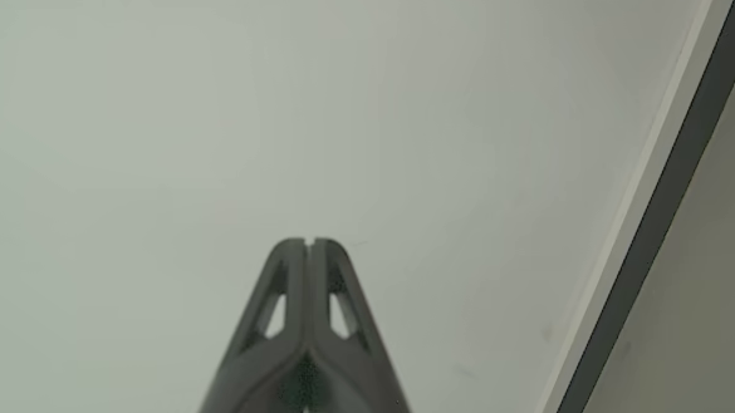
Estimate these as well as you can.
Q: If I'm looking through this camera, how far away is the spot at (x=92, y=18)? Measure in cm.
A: Roughly 57.0 cm.
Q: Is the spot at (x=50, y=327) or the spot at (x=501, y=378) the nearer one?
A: Closer: the spot at (x=50, y=327)
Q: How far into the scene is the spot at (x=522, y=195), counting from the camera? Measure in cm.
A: 73.5 cm or so.
